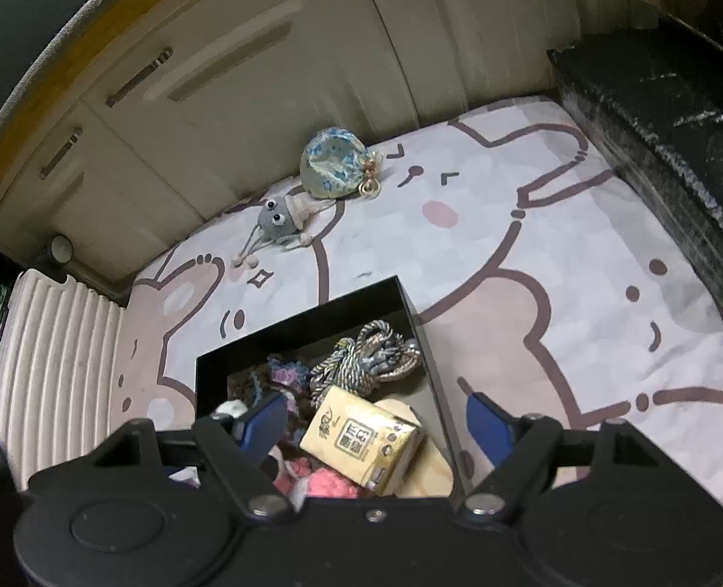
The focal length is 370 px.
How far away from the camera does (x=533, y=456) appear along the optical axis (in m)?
0.068

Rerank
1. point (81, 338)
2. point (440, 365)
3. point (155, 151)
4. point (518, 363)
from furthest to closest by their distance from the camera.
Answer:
point (81, 338) > point (155, 151) > point (440, 365) > point (518, 363)

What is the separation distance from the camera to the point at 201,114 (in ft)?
1.253

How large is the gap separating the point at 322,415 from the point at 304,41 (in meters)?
0.371

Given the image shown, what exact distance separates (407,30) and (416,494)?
445 mm

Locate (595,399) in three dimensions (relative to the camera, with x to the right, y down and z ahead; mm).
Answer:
(172, 78, 227)

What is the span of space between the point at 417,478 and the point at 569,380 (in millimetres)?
135

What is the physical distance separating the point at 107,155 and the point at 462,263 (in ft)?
1.521

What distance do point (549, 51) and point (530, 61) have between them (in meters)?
0.035

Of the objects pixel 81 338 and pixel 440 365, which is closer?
pixel 440 365

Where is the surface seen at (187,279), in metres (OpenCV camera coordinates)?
(-0.248, -0.021, 0.488)

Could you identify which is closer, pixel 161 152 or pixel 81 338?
pixel 161 152

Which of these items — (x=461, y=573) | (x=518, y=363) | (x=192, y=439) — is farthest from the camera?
(x=518, y=363)

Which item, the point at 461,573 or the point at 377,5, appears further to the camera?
the point at 377,5

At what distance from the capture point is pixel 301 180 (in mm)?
473

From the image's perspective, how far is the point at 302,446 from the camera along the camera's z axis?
0.248 metres

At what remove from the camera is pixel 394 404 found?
0.264 metres

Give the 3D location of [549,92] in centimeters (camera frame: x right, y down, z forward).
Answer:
(25.1, -27.7, 40.4)

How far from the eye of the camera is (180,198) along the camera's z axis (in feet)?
1.580

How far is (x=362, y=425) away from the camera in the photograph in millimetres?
237

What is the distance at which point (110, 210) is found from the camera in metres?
0.459

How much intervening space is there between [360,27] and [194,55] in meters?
0.183

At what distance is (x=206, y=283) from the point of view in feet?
1.527
